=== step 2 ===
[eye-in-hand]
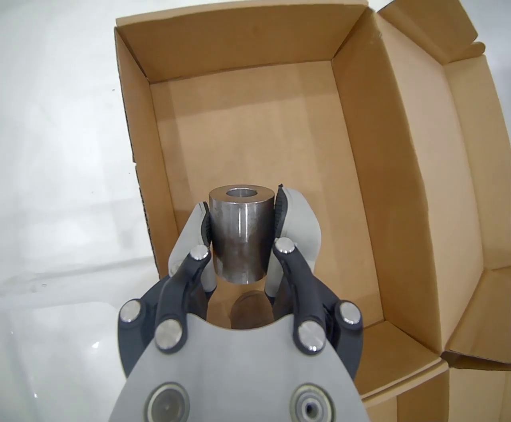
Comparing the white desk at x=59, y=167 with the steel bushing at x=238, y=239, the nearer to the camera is the steel bushing.
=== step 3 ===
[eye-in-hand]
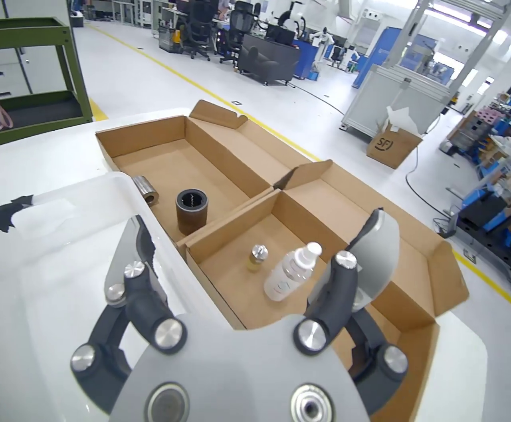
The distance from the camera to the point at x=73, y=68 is 24 inches.
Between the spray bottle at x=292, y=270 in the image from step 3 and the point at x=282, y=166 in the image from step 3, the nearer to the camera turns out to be the spray bottle at x=292, y=270 in the image from step 3.
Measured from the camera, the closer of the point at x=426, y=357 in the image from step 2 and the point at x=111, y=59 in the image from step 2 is the point at x=426, y=357 in the image from step 2.
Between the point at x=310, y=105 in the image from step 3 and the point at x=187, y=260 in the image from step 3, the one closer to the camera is the point at x=187, y=260 in the image from step 3.
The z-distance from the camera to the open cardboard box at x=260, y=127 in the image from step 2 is 8 inches.
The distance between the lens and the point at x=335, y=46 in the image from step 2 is 8 inches.
